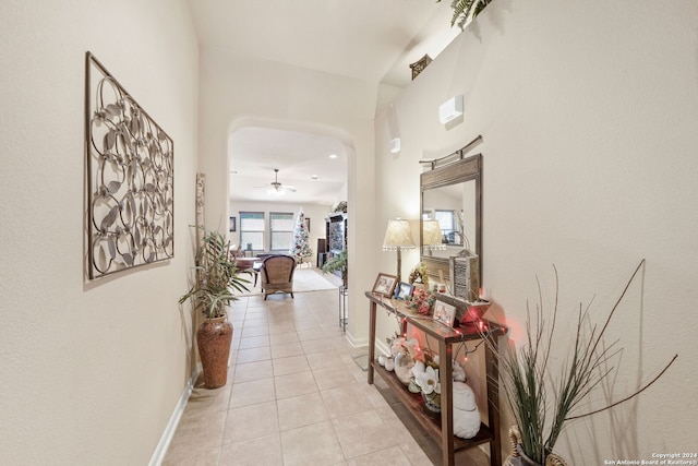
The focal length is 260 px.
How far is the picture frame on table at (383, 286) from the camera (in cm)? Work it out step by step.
Opposite edges: (389, 274), (381, 295)
True size: about 21.0 cm
Size in pixels = sqrt((389 - 381)^2 + (295 - 274)^2) = 22 px
Depth = focal length * true size / size in pixels = 260 * 21.0 / 22 = 248.2 cm
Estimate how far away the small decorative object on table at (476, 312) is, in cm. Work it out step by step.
Opposite edges: (461, 324), (486, 300)
True size: about 21.1 cm
Size in pixels = sqrt((486 - 461)^2 + (324 - 300)^2) = 35 px
Depth = focal length * true size / size in pixels = 260 * 21.1 / 35 = 156.7 cm
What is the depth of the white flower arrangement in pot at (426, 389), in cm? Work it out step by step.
Opposite edges: (429, 365), (430, 410)
True size: about 30.0 cm
Size in pixels = sqrt((430 - 429)^2 + (410 - 365)^2) = 45 px
Depth = focal length * true size / size in pixels = 260 * 30.0 / 45 = 173.3 cm
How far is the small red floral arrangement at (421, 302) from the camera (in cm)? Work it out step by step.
Opposite edges: (408, 301), (433, 307)
True size: about 18.7 cm
Size in pixels = sqrt((433 - 408)^2 + (307 - 301)^2) = 26 px
Depth = focal length * true size / size in pixels = 260 * 18.7 / 26 = 187.0 cm
